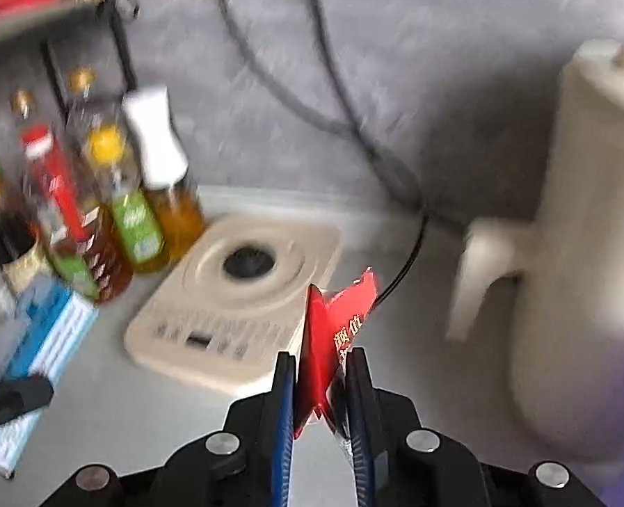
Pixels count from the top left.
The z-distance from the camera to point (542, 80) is 0.316 meters.
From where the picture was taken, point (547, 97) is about 0.323 meters away.
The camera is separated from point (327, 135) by 0.434 meters.
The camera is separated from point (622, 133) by 0.147 meters.
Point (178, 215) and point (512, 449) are 0.422 meters apart.
